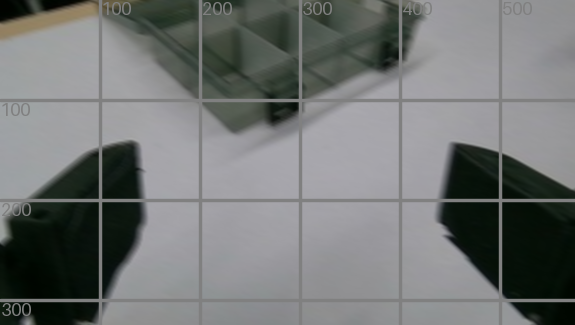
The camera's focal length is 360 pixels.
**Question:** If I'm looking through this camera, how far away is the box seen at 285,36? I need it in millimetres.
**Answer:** 304

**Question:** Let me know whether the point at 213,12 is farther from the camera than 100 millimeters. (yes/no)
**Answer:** Yes

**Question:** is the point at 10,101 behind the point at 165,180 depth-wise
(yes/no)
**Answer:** Yes

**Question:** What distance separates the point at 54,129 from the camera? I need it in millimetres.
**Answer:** 237

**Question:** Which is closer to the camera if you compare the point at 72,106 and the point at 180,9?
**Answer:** point at 72,106

